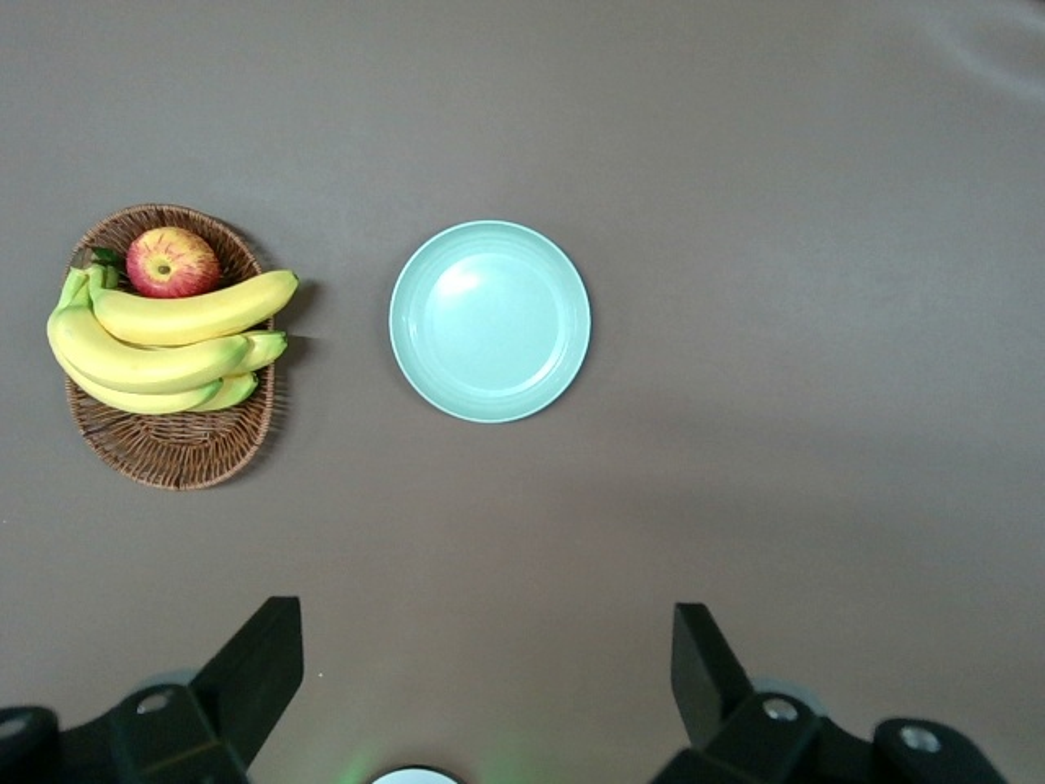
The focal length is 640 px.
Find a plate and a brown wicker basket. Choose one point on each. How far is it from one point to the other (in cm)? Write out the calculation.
Plate: at (492, 311), depth ≈ 64.6 cm
Brown wicker basket: at (186, 449), depth ≈ 66.0 cm
Gap across the image ≈ 35.2 cm
Depth gap = 66.0 - 64.6 = 1.4 cm
Distance = sqrt(gap across the image^2 + depth gap^2) = sqrt(35.2^2 + 1.4^2) = 35.2 cm
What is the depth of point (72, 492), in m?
0.676
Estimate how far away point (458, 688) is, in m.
0.714
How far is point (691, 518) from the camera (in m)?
0.687
